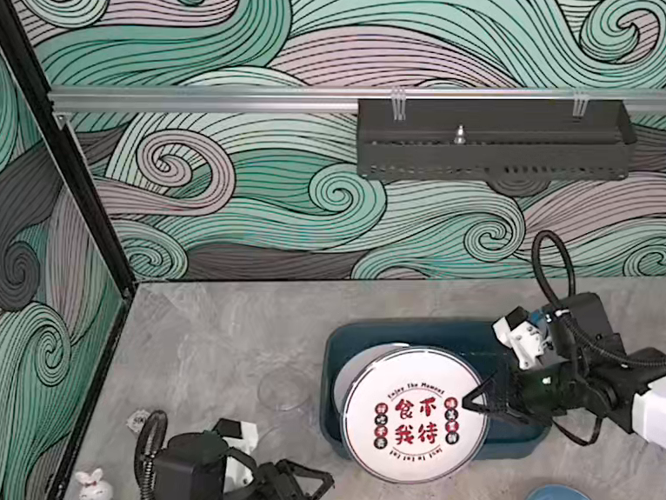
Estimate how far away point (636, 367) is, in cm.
63.1
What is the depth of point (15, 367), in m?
0.934
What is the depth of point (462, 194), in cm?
114.1
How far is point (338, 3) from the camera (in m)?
0.892
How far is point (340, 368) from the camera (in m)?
1.063
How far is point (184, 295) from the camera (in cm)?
124.0
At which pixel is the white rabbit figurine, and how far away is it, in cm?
(93, 495), 86.3 cm
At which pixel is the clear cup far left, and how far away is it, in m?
(282, 392), 1.060 m
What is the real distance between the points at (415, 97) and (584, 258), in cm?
49.6
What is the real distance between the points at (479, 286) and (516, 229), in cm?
13.2
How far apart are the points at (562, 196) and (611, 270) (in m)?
0.219
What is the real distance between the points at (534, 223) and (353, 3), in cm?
51.3
